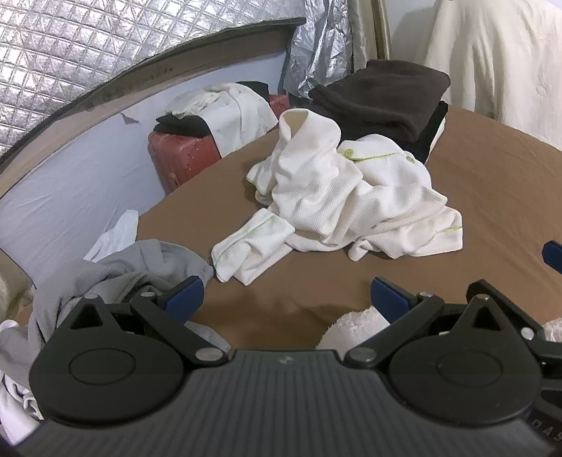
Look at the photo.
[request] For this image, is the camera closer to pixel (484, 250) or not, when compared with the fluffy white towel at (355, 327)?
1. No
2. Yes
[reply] 1
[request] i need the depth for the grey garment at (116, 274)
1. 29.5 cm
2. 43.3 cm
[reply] 1
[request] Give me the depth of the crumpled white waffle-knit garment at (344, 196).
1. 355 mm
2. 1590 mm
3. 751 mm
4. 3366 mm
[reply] 1
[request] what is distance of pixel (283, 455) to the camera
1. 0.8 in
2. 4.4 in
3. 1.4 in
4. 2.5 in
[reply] 3
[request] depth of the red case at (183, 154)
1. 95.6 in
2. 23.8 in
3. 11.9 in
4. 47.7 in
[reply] 2
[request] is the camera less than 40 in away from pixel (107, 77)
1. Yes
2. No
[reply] 1
